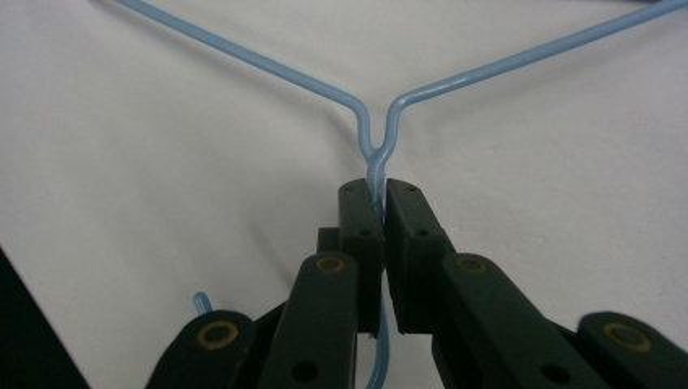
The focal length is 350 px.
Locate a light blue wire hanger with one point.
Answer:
(393, 128)

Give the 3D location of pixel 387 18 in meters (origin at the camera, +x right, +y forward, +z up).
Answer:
(0.017, 0.140, 0.070)

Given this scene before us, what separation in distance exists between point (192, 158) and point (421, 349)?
11.9 centimetres

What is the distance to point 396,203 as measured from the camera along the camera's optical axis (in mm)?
91

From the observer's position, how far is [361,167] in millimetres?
139

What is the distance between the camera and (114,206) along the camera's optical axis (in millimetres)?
147

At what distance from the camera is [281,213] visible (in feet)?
0.46

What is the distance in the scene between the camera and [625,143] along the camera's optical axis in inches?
5.19

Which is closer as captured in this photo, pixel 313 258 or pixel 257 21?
pixel 313 258

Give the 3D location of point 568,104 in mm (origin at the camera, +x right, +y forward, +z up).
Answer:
(86, 134, 34)

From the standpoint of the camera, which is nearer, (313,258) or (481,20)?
(313,258)

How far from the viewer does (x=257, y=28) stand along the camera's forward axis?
0.14 metres

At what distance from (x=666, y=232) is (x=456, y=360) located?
4.71 inches

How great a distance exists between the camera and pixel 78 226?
5.83 inches

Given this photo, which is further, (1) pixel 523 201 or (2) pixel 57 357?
(2) pixel 57 357

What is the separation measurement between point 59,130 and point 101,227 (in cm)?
4.6

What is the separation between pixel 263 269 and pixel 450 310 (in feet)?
0.30

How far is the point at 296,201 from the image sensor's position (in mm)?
141
